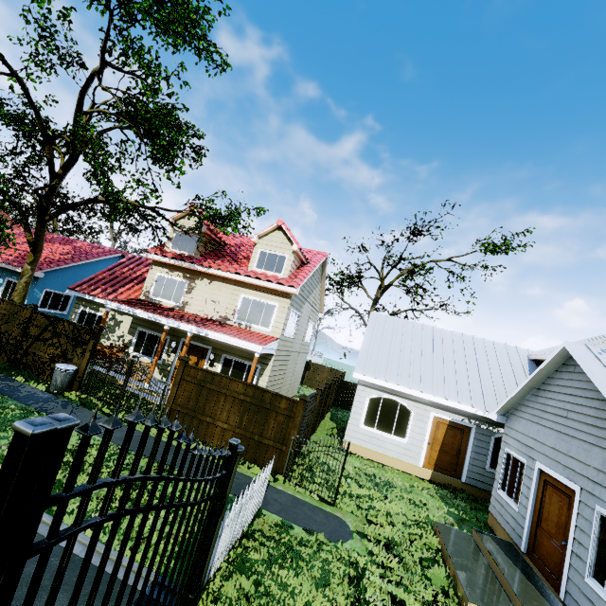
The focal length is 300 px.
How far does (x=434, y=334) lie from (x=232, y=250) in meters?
11.8

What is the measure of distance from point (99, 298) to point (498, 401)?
20332mm

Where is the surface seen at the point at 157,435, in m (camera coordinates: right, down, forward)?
(-1.29, 1.17, 2.68)

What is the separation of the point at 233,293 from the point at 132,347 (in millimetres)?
6048

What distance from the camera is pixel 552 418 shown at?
7.89 metres

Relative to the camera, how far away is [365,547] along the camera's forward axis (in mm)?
7180

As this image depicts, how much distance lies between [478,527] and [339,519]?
190 inches

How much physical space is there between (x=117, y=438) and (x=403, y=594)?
815 centimetres

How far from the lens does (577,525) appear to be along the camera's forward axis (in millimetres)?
6254

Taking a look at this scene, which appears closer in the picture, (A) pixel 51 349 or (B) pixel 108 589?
(B) pixel 108 589

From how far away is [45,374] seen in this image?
38.2 ft

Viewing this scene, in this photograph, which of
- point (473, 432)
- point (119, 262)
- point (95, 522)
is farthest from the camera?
point (119, 262)

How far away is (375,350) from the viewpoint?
46.8 ft

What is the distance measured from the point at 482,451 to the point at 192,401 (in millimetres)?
11299

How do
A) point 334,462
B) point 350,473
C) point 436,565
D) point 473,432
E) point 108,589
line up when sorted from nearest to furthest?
point 108,589 → point 436,565 → point 350,473 → point 334,462 → point 473,432

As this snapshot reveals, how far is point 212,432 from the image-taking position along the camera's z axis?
994 cm

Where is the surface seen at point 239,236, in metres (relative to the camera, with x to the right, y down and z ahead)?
(-4.18, -4.36, 19.80)

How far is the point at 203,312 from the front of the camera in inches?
596

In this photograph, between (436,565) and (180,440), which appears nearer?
(180,440)

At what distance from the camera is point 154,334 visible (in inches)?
610

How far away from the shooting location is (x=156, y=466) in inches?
314

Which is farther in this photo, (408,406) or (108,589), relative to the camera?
(408,406)

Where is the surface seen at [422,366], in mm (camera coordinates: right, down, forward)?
(5346, 2853, 13523)
